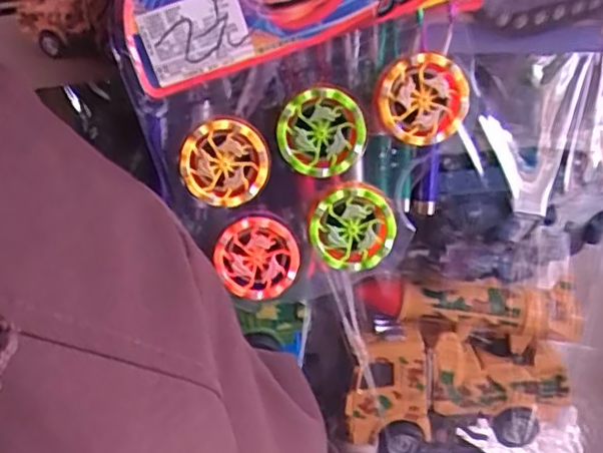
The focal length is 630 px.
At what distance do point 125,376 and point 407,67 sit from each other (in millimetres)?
186

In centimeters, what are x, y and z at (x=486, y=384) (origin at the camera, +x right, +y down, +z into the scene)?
(11.8, 10.1, 40.4)

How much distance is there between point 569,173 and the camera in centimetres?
36.6

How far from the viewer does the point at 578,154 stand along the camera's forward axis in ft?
1.171

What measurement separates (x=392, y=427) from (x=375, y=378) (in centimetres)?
3.6

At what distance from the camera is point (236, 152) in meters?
0.303

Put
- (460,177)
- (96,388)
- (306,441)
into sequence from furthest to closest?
1. (460,177)
2. (306,441)
3. (96,388)

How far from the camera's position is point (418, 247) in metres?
0.356

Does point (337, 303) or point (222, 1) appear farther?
point (337, 303)

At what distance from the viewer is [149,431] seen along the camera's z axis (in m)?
0.163

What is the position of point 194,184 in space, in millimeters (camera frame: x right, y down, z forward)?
(-52, -20, 305)

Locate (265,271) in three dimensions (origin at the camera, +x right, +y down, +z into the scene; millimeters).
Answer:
(-18, 22, 314)

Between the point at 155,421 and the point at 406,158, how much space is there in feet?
0.639

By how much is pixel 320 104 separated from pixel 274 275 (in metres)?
0.087

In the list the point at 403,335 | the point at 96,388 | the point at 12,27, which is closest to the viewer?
the point at 96,388

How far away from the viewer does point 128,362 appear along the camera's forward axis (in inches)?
6.64

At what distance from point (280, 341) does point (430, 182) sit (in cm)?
13.2

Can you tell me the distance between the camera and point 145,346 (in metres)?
0.174

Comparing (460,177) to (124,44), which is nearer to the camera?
(124,44)

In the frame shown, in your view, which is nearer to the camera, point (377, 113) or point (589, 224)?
point (377, 113)

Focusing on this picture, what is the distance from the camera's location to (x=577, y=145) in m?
0.351

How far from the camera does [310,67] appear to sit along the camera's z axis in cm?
32.4

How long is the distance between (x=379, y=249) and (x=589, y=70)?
0.160 m
